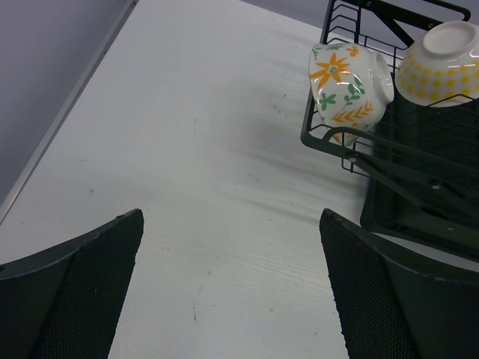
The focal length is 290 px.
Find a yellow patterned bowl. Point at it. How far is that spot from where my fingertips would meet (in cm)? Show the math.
Where the fingertips would meet: at (228, 230), depth ≈ 14.8 cm
Yellow patterned bowl: at (438, 70), depth ≈ 34.6 cm
Ahead = object depth - fingertip depth = 34.6 - 14.8 = 19.8 cm
Right of the fingertips ≈ 24.1 cm
Down from the fingertips ≈ -15.8 cm
Distance = √(ahead² + right² + down²) = √(19.8² + 24.1² + (-15.8)²) = 35.0 cm
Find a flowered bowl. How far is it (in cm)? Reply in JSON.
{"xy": [349, 76], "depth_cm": 27.8}
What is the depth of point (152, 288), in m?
0.361
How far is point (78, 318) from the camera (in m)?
0.091
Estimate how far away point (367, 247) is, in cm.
9.6
